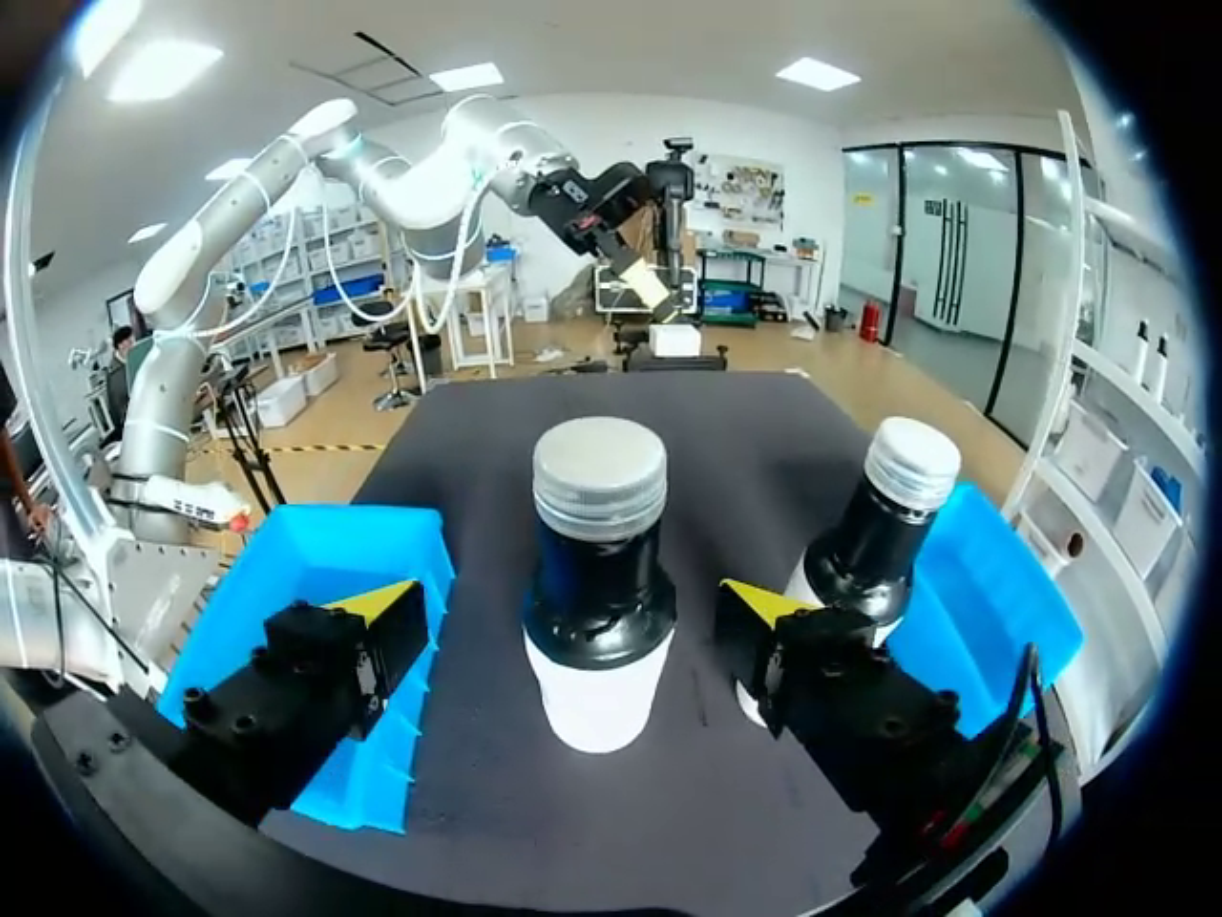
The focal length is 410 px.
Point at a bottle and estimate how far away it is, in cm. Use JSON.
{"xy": [600, 606], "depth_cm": 12.5}
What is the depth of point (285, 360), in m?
3.304
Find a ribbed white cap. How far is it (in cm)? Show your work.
Pixel: (600, 467)
Edge pixels: (533, 479), (665, 479)
Apparent span = 665 − 533 = 132 px
Real span ≈ 3.7 cm
Distance from the camera = focal length × real span / apparent span = 410 × 3.7 / 132 = 11.5 cm
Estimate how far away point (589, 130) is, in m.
3.139
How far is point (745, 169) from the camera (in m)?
3.330
